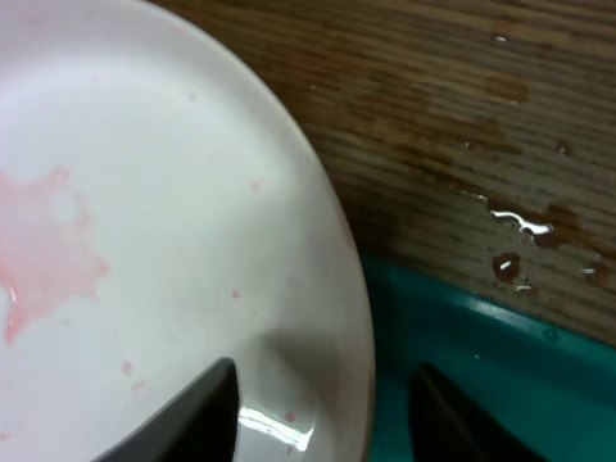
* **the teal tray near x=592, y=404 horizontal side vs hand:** Right.
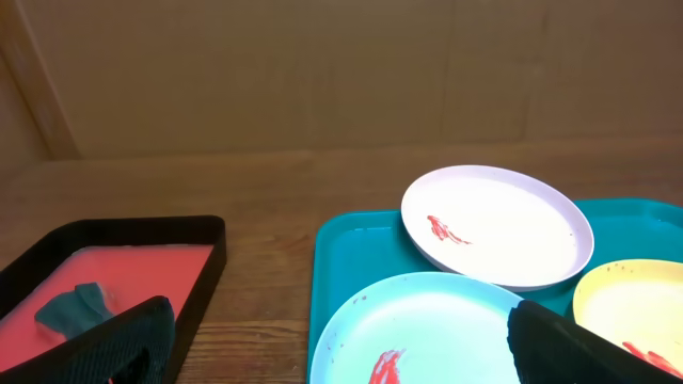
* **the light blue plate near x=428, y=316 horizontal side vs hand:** Right.
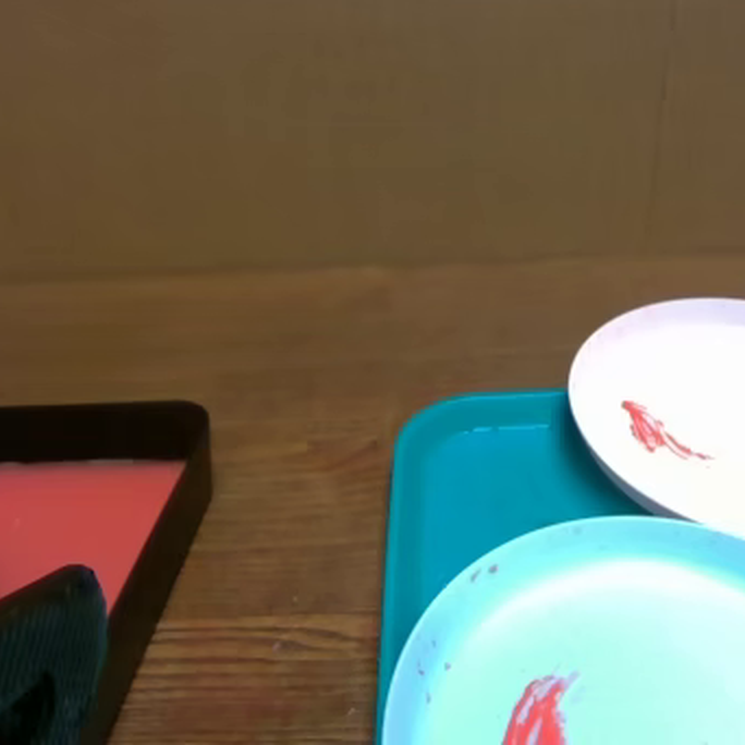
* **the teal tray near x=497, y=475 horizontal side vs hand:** Right.
